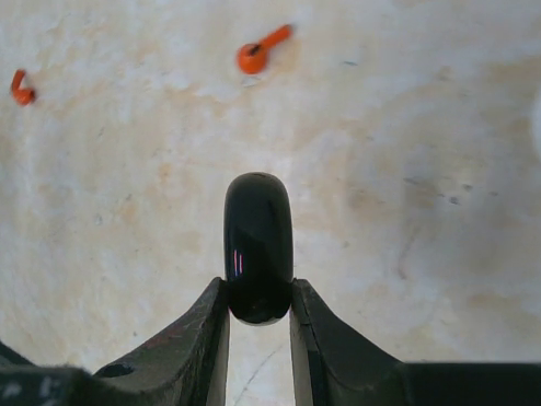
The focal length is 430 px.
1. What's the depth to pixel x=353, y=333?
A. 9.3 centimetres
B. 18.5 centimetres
A.
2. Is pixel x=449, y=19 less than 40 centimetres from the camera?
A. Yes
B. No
A.
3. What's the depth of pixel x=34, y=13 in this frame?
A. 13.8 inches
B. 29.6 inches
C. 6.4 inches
A.
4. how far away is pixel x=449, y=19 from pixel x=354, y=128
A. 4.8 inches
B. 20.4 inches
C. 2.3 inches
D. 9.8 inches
C.
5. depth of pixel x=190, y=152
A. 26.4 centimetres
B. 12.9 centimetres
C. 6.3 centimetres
A.
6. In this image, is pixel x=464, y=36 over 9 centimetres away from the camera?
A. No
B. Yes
B.
